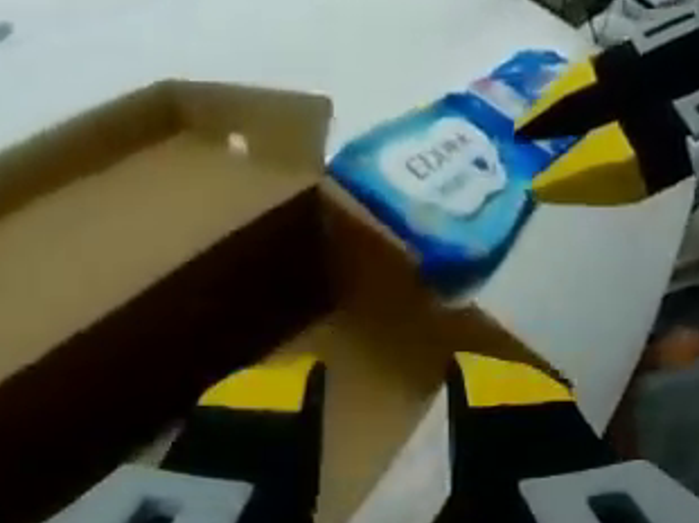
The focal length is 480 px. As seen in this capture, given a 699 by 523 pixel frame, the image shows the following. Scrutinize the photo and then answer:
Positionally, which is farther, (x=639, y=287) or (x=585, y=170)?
(x=639, y=287)

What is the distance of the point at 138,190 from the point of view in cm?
26.9

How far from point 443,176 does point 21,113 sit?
33.6 cm

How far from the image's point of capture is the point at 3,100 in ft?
1.005

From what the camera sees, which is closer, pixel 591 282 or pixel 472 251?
pixel 472 251

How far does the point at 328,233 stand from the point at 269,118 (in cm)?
7.1

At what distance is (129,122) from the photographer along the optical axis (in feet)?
0.933

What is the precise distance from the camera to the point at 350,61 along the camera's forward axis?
1.402 ft

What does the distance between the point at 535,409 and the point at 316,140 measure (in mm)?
173

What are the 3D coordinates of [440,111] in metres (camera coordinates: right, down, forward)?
(0.074, -0.119, 0.363)

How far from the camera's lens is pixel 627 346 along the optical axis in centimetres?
31.5

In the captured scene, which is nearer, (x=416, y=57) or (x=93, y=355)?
(x=93, y=355)

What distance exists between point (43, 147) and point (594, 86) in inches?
12.02

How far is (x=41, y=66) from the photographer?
33.5 cm

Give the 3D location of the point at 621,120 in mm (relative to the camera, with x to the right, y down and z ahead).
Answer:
(103, -49, 153)

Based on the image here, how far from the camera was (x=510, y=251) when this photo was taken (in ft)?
1.121

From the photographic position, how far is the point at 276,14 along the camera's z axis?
1.476 ft
